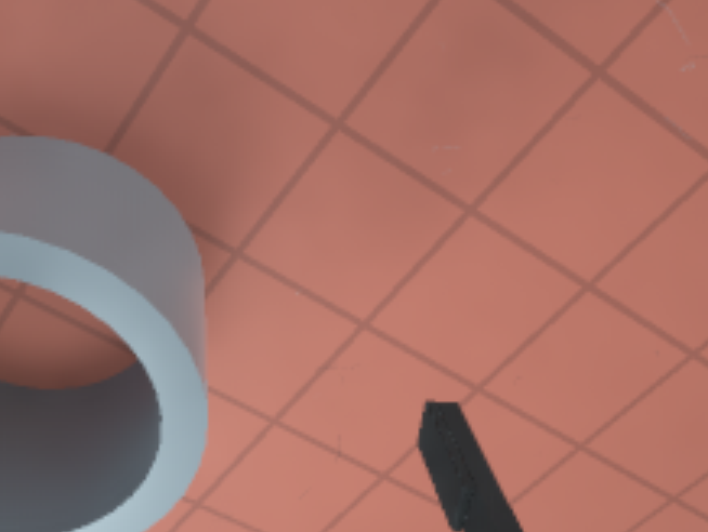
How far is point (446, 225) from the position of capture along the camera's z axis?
6.83 inches

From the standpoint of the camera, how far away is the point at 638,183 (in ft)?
0.59

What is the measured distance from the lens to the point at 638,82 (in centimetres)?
16.3

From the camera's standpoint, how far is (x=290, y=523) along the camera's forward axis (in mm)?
229
